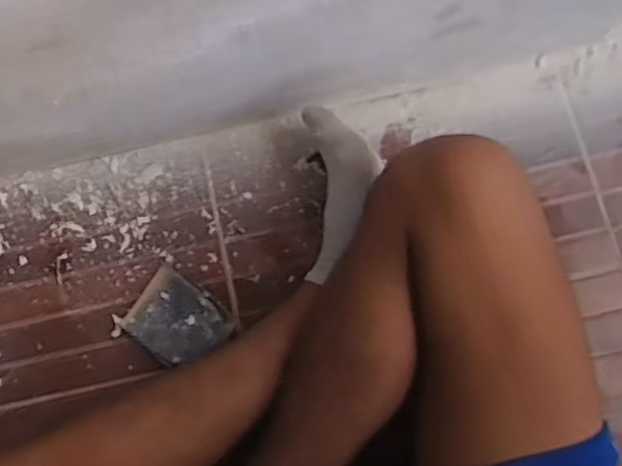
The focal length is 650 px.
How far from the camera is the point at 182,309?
25.73 inches

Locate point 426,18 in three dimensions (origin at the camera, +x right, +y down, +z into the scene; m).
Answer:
(0.098, -0.184, 0.554)

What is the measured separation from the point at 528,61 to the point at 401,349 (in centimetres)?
36.6

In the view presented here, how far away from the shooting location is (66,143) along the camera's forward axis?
63.7 centimetres

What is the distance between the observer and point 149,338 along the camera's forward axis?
651mm

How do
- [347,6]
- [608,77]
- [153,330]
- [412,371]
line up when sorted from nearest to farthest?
[347,6] < [412,371] < [153,330] < [608,77]

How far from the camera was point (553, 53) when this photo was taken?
717mm

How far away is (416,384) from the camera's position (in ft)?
1.79

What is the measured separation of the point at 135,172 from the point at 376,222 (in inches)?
11.90

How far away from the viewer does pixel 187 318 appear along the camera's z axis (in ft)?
2.13

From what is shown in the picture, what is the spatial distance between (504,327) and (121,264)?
0.39 meters

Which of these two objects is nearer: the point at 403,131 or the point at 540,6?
the point at 540,6

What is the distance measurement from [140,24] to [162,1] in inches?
1.24

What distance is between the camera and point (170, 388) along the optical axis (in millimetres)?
585

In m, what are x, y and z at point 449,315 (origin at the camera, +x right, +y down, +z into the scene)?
(0.108, 0.065, 0.512)

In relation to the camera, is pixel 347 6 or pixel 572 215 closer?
pixel 347 6

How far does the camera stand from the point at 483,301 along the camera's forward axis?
0.49 m

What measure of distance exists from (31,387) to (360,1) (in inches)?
19.56

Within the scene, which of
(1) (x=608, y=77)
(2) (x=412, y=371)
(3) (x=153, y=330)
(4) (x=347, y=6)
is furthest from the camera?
(1) (x=608, y=77)

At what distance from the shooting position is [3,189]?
693 mm

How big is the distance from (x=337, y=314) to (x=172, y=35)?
0.26 metres

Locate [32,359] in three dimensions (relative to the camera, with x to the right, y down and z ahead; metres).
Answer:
(-0.289, 0.131, 0.662)
